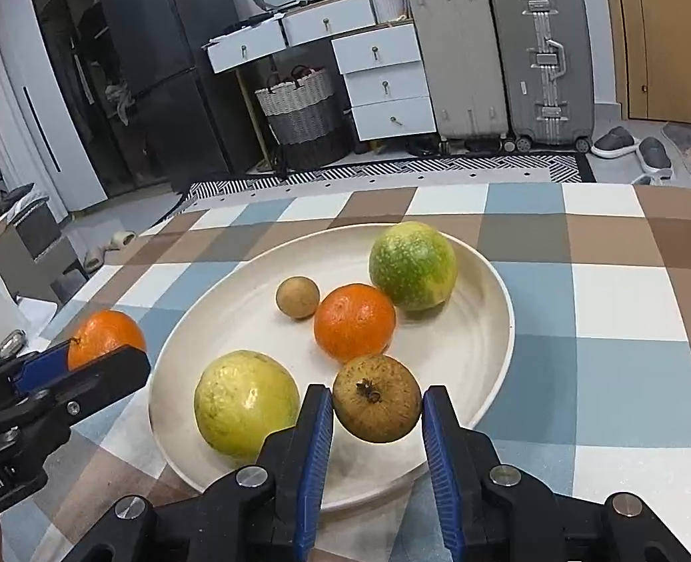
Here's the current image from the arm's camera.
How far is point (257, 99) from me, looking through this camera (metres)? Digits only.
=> 2.046
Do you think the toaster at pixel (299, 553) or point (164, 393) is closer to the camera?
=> Not in frame.
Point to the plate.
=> (482, 359)
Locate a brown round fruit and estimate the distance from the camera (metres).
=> (376, 397), 0.121 m
